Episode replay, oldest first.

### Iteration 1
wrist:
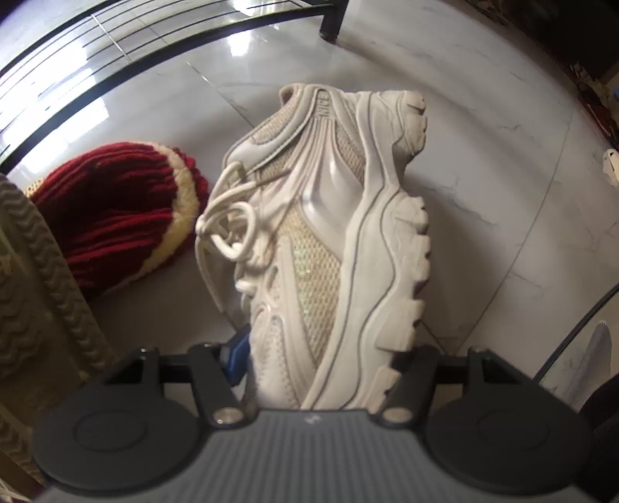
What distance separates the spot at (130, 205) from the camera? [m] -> 0.150 meters.
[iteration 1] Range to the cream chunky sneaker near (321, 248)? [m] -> 0.104 meters.

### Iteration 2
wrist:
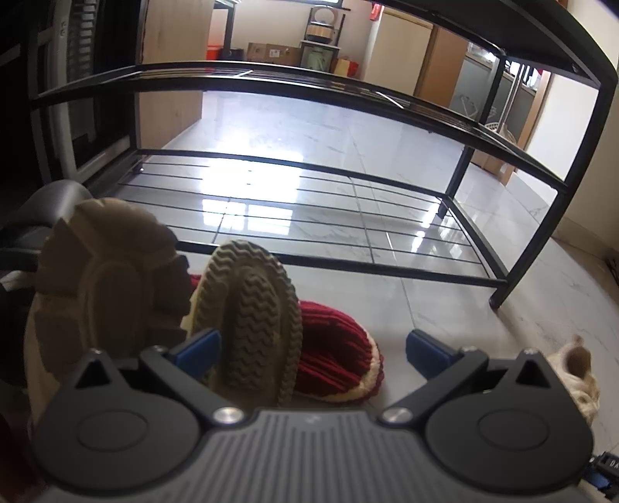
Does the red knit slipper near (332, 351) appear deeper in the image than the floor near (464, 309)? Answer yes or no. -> No.
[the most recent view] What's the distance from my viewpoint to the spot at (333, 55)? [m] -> 2.266 meters.
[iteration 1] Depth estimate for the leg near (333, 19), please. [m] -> 0.267 meters.
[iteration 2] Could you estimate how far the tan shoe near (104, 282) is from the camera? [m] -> 0.117 meters.
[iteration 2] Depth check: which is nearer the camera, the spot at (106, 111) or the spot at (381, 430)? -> The spot at (381, 430).
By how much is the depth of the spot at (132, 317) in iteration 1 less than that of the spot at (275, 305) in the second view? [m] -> 0.060 meters.
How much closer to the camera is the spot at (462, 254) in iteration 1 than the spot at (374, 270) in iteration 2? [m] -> 0.141 meters.
